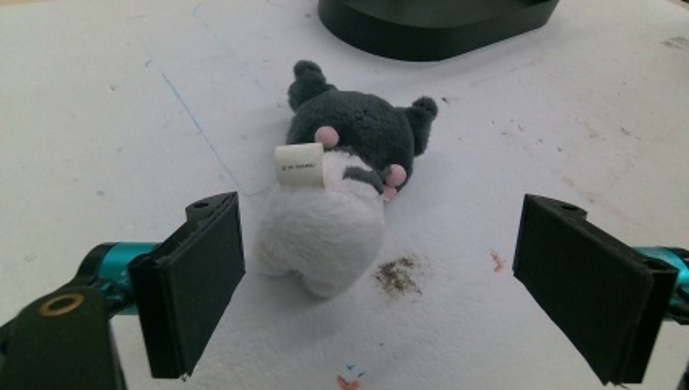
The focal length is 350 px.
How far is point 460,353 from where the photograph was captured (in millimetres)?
153

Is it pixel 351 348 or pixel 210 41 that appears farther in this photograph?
pixel 210 41

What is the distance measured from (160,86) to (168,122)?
39 millimetres

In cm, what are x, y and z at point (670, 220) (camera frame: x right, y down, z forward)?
(20.6, 1.6, 22.1)

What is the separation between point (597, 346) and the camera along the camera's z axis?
2.82 inches

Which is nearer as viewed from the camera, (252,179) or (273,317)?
(273,317)

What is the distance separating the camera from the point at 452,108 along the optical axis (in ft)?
0.870

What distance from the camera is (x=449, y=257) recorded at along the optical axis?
0.183 m

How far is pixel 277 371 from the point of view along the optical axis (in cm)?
14.0

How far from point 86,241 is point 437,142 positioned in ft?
0.675

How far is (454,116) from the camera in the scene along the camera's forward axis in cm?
25.9

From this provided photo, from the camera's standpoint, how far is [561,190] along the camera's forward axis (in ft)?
0.737

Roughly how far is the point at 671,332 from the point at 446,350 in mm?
119

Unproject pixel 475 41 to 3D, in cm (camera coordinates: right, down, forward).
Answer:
(11.8, -13.9, 31.7)

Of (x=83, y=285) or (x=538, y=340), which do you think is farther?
(x=538, y=340)

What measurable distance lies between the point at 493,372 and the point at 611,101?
0.906ft

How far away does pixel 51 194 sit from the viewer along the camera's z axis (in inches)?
6.90
